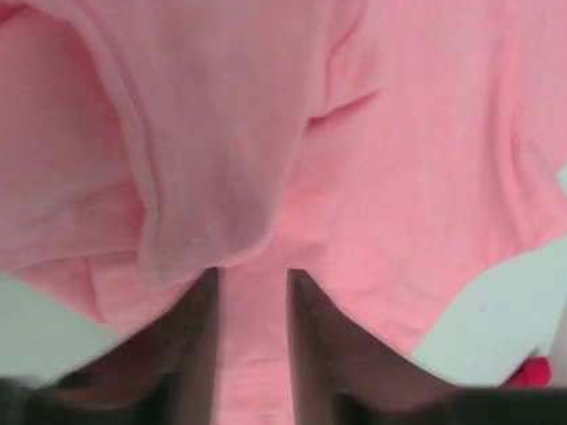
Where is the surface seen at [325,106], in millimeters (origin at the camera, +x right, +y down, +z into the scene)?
(13, -34, 174)

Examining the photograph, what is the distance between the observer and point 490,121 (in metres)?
0.286

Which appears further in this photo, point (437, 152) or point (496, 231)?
point (496, 231)

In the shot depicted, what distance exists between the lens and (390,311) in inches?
12.07

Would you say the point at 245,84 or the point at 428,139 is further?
the point at 428,139

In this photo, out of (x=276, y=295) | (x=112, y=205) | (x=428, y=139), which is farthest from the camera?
(x=428, y=139)

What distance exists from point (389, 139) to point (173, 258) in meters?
0.122

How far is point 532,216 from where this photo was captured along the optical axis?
0.338m

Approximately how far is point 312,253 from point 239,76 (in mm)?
93

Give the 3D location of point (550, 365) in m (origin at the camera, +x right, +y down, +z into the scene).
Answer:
(0.274, 0.159, 0.549)

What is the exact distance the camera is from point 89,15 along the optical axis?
0.366 ft

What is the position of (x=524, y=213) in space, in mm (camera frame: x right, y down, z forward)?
(147, 1, 334)

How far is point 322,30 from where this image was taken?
153 millimetres

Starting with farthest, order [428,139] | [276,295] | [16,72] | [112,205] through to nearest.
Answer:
[428,139] → [276,295] → [112,205] → [16,72]

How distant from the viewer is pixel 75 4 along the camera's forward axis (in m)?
0.110

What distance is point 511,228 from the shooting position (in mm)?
339

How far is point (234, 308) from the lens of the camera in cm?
20.2

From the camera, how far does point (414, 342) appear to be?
1.124 feet

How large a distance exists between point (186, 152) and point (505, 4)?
0.181m

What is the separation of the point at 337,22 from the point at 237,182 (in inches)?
2.14

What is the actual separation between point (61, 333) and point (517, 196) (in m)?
0.267

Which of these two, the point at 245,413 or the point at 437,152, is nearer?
the point at 245,413

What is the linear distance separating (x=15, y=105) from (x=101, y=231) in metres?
0.043
